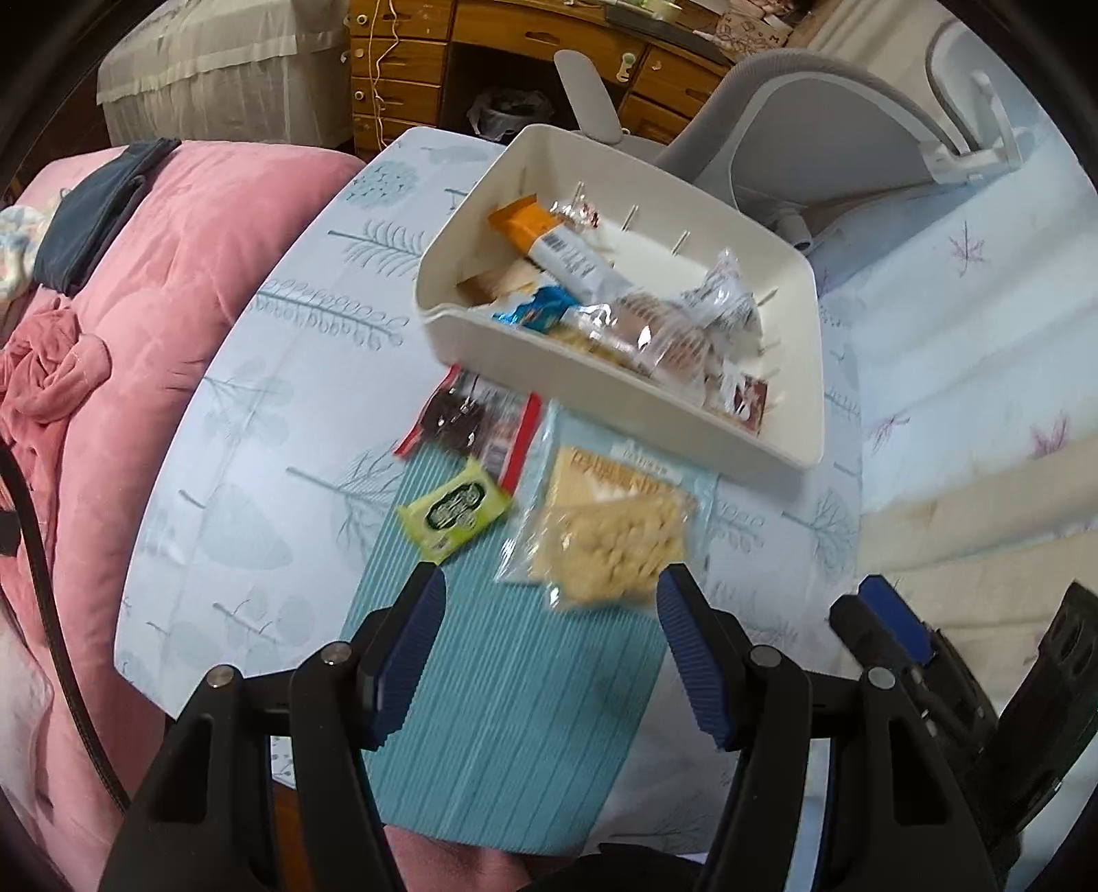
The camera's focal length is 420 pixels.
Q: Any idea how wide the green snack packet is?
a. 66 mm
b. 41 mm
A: b. 41 mm
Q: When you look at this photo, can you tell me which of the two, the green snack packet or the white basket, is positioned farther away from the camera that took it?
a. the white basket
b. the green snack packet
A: a. the white basket
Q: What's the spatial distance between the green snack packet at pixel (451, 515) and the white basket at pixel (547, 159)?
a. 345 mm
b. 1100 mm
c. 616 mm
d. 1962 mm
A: a. 345 mm
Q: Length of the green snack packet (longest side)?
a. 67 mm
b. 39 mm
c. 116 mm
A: a. 67 mm
